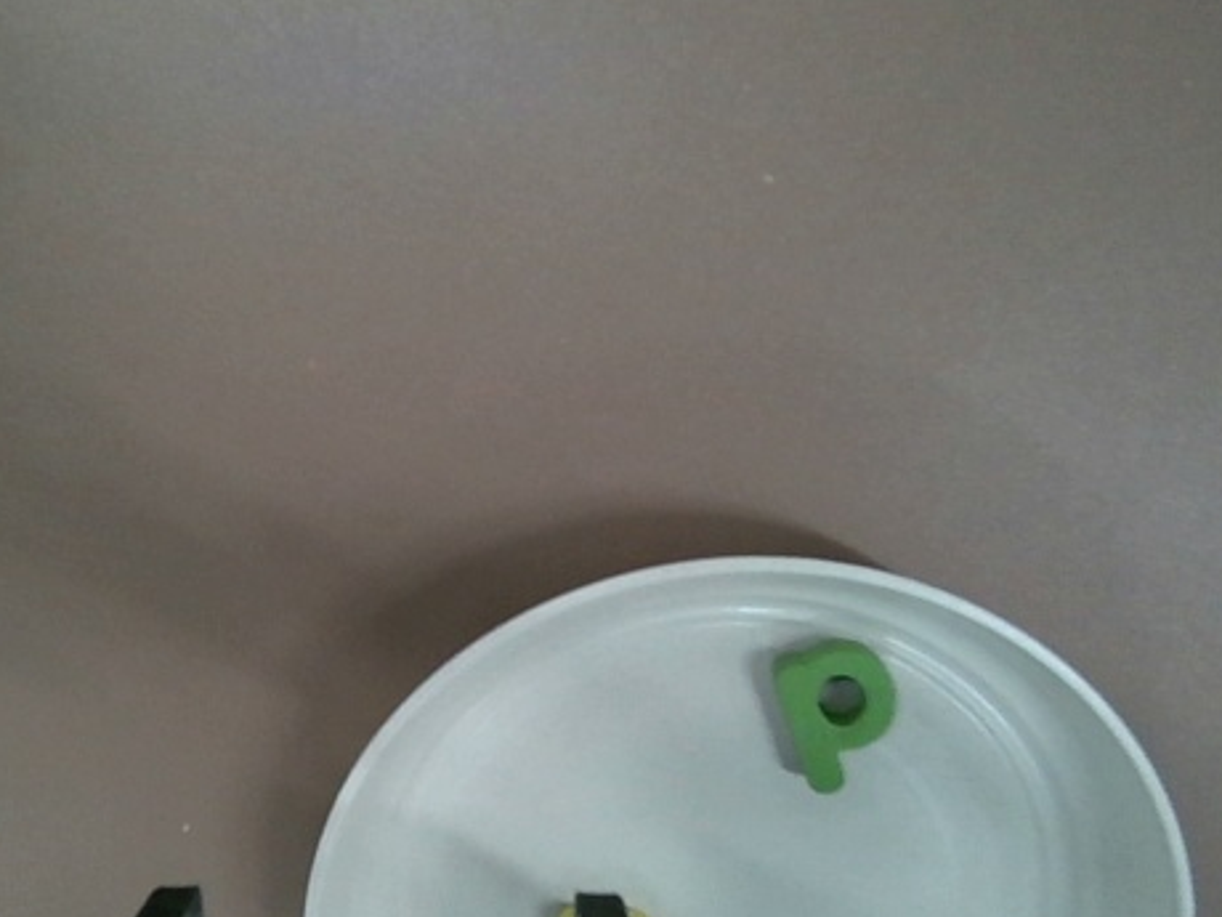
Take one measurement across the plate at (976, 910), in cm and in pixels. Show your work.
Real size ~ 19.1 cm
Opposite edges: (308, 893), (1186, 857)
Apparent size = sqrt((1186 - 308)**2 + (893 - 857)**2) = 879 px
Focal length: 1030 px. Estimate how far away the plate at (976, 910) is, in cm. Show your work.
Depth = focal length * real size / apparent size = 1030 * 19.1 / 879 = 22.4 cm
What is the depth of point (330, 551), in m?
0.242
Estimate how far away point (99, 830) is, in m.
0.268
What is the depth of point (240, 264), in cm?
22.6
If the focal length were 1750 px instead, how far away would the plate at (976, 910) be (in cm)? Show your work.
Depth = focal length * real size / apparent size = 1750 * 19.1 / 879 = 38.0 cm
